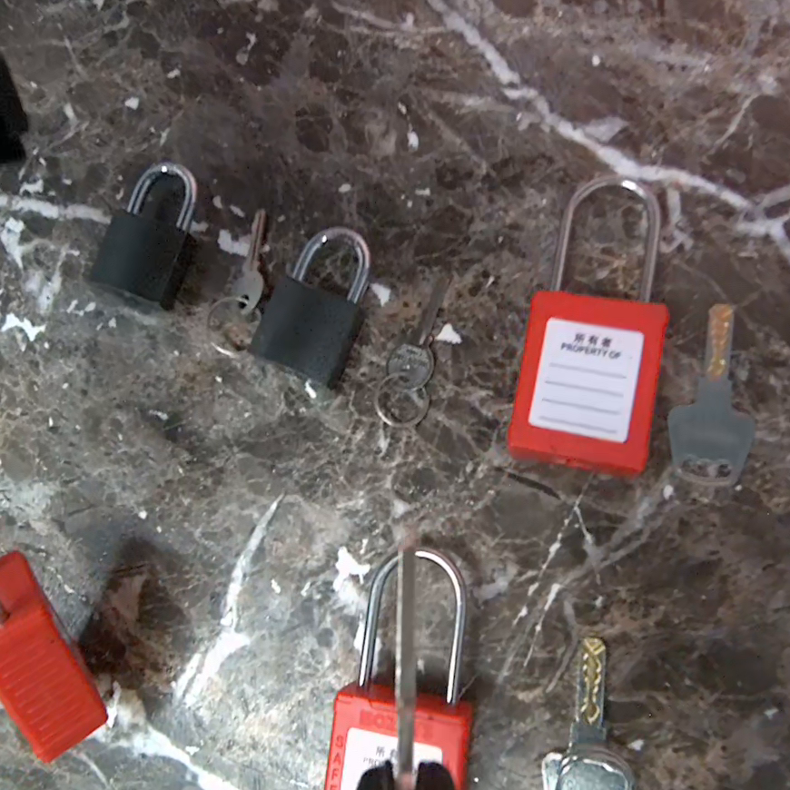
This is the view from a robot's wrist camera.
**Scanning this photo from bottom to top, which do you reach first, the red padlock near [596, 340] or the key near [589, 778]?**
the key

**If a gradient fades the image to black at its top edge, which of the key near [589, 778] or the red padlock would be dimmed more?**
the red padlock

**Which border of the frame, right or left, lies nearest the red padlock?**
right

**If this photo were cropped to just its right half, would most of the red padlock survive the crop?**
yes

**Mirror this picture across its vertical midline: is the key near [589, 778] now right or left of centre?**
left

